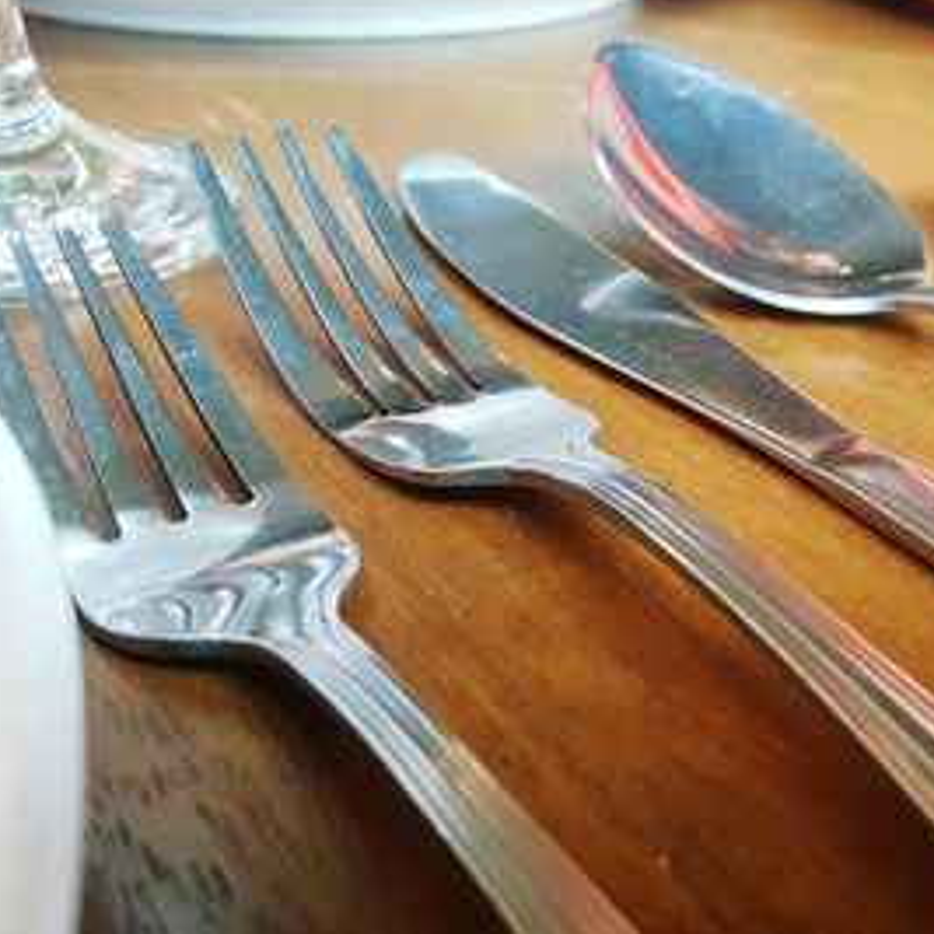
### Is the fork tine at (x=271, y=309) or the fork handle at (x=453, y=788) the nearer one? Answer in a sentence.
The closer one is the fork handle.

### At what distance from the camera does the spoon bowl at (x=743, y=190) appear, in centimeters? Answer in a sentence.
The depth is 39.8 cm.

